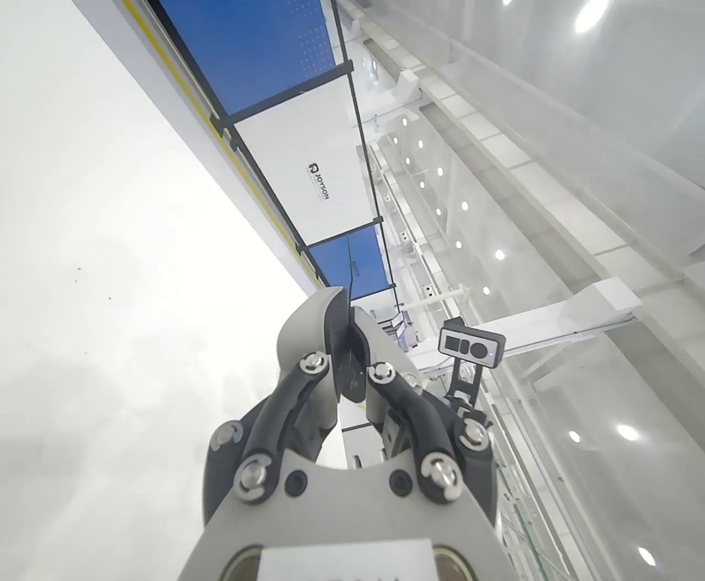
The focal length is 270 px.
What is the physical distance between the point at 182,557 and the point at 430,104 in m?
6.444

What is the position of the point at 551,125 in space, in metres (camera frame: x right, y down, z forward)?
(2.397, -2.160, 2.851)

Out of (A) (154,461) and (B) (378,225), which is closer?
(A) (154,461)

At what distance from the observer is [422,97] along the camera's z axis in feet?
15.090

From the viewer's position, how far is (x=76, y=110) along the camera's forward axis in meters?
0.220

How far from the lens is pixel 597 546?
2.965 meters

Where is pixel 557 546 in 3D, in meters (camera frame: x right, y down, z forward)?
(3.087, 3.523, 3.444)

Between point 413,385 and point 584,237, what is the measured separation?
3.792 m

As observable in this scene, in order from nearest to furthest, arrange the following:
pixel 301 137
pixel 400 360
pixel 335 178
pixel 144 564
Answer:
pixel 400 360, pixel 144 564, pixel 301 137, pixel 335 178

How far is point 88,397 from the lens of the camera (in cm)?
17.1

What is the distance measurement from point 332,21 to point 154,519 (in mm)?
2476

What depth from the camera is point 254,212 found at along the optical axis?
2070 mm

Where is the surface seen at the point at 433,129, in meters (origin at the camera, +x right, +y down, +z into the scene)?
(1.689, -3.518, 4.855)

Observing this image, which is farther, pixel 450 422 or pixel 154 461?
pixel 154 461

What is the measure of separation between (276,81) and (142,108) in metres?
1.959

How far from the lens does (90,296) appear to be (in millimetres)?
193

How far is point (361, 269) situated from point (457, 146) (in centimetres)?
335.5

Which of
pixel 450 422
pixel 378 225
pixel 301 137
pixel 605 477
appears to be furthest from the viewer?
pixel 605 477

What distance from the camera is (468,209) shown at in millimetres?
4442

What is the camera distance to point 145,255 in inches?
10.01

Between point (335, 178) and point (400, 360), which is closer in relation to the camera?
point (400, 360)

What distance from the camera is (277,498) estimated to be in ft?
0.187

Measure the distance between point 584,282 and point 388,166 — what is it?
432.2cm
